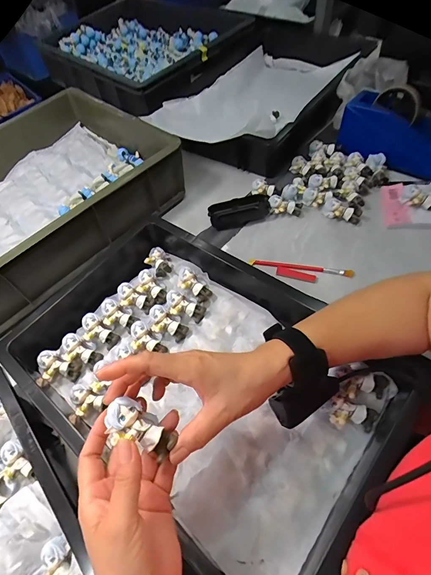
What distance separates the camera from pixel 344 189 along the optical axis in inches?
21.98

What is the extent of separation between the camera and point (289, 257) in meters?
0.56

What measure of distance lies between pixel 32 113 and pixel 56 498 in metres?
0.77

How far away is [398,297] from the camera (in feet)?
1.07

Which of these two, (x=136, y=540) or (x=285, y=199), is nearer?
(x=136, y=540)

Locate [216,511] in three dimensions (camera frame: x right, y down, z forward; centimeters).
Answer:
(0.0, 23.3, 32.8)

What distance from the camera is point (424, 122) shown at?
0.51 metres

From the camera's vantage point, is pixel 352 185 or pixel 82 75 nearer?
pixel 352 185

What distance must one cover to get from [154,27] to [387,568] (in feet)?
4.11

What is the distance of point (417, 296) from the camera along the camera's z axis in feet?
1.06

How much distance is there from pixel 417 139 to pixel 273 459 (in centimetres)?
49.2

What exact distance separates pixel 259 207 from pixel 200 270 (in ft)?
0.60

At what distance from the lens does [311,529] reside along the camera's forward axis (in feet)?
1.04

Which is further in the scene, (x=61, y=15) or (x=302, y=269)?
(x=61, y=15)

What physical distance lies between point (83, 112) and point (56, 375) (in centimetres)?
61.3

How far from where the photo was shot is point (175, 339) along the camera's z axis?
46.0 centimetres

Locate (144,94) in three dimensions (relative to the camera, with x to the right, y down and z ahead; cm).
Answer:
(-15.9, -42.4, 71.8)

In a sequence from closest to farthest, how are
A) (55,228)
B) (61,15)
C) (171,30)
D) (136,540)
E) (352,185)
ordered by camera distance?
(136,540)
(55,228)
(352,185)
(171,30)
(61,15)

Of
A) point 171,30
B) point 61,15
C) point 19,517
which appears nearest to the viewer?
point 19,517

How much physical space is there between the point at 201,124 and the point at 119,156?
0.19 metres

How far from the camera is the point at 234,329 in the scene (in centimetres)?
46.3

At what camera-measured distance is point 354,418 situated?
36.5cm

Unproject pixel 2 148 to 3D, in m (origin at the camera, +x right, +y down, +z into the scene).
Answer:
(-0.481, -0.312, 0.709)
